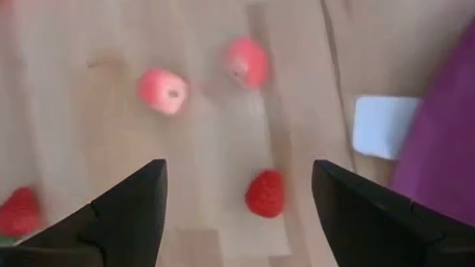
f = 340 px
Operator: Should the TCP slide left or right to align with the small white tag?
Robot: Right, no doubt.
Operator: How far forward is the small white tag, measured from the fingertips along where the gripper points?
Robot: Around 7.4cm to go.
